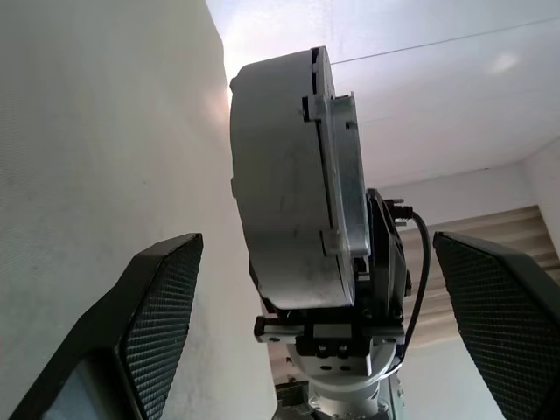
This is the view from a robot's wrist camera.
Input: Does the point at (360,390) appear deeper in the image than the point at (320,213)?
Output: Yep
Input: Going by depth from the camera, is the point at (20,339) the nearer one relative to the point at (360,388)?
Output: Yep
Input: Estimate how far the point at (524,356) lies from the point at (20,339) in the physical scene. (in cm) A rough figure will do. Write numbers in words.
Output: Seventeen centimetres
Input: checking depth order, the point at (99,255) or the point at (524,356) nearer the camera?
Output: The point at (524,356)
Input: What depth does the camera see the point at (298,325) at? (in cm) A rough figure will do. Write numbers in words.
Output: Seventeen centimetres
